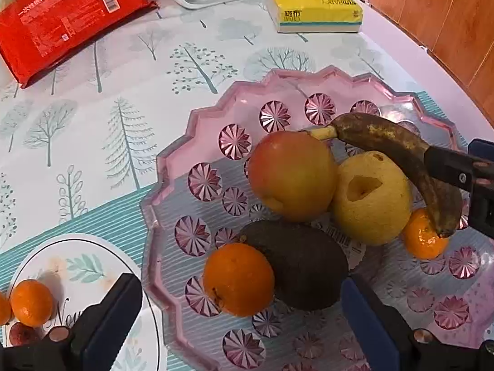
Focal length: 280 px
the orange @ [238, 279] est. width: 4 cm
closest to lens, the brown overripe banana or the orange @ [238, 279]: The orange
